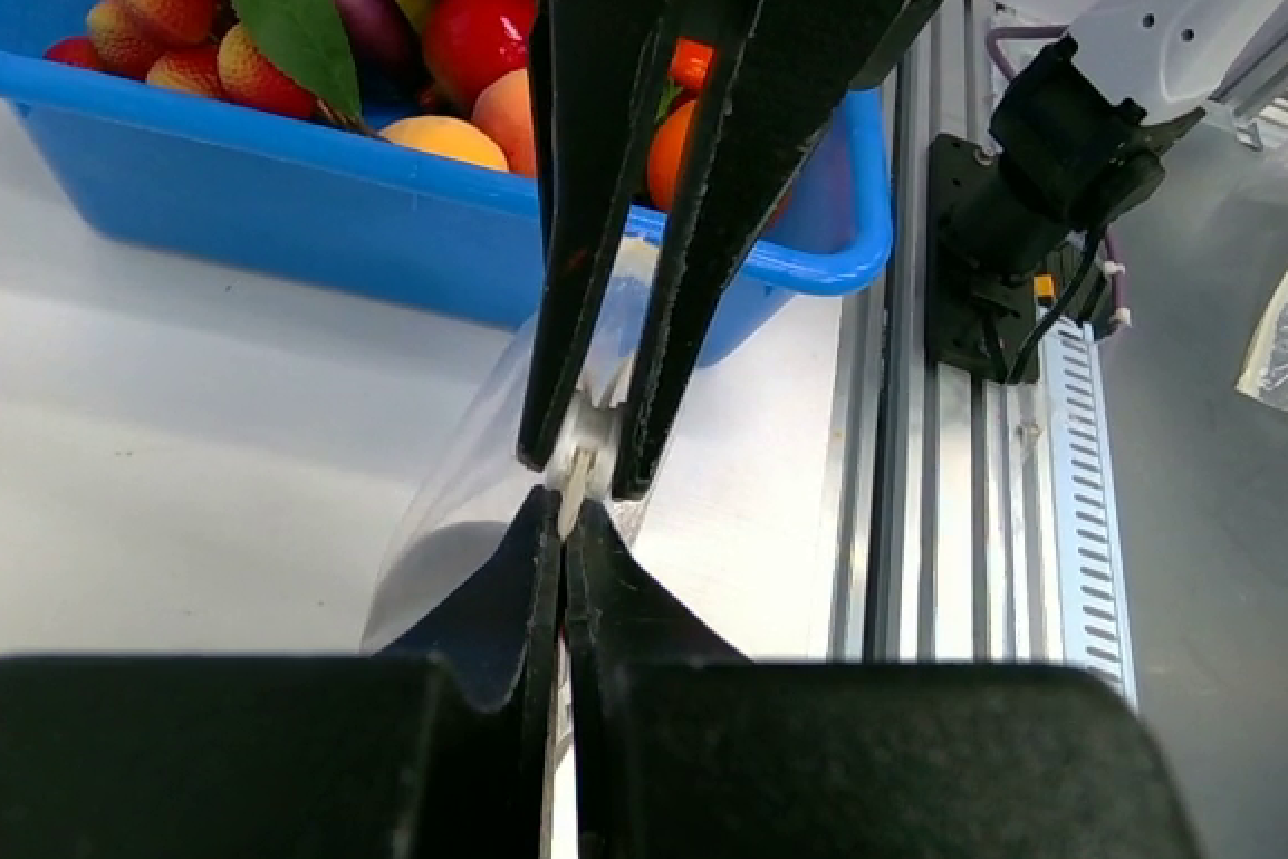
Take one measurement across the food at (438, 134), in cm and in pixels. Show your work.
Physical size ≈ 5.1 cm
Endpoints: (393, 123), (502, 150)
Size in pixels = √((502 - 393)² + (150 - 123)²) = 112 px
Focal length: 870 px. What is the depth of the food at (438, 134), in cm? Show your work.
Depth = focal length × physical size / size in pixels = 870 × 5.1 / 112 = 39.6 cm
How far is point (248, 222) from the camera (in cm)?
38.2
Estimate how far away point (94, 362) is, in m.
0.388
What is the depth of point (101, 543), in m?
0.350
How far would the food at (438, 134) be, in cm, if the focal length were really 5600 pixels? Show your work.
Depth = focal length × physical size / size in pixels = 5600 × 5.1 / 112 = 255.0 cm
